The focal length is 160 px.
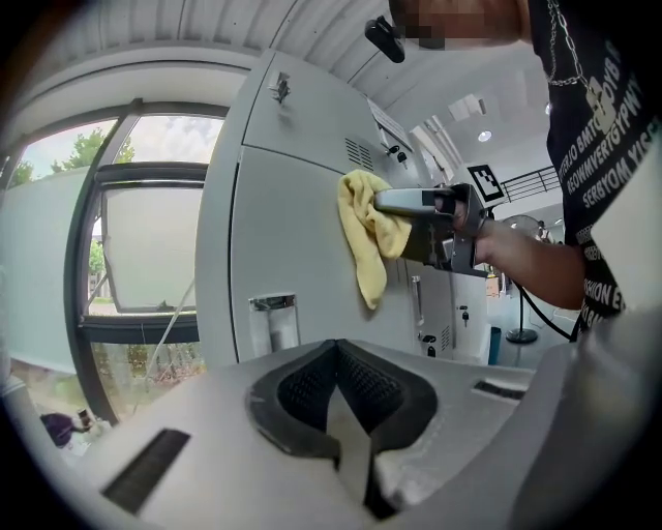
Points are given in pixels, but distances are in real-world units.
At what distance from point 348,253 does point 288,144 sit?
0.178 m

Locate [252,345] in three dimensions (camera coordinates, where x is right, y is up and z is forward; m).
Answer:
(-0.071, -0.073, 0.122)

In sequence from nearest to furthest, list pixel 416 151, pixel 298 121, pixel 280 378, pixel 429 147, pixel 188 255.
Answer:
pixel 280 378 < pixel 298 121 < pixel 416 151 < pixel 188 255 < pixel 429 147

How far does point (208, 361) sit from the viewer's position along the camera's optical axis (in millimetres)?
102

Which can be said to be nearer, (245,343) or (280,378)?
(280,378)

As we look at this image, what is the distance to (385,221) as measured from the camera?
0.189 metres

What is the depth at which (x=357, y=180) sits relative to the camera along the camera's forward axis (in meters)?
0.186

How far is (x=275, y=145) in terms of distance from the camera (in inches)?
6.92

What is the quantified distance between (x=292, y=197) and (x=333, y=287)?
11.9 centimetres

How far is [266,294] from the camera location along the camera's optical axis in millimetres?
138

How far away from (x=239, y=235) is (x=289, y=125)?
19.8 cm

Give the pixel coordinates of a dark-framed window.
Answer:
(145, 248)

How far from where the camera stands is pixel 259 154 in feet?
0.525

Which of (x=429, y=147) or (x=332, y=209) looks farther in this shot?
(x=429, y=147)

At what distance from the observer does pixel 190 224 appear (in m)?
0.707

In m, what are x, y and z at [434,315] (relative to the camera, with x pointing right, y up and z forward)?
(0.264, -0.133, 0.350)

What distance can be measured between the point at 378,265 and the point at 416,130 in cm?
513.7

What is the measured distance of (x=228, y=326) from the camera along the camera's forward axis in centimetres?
11.8
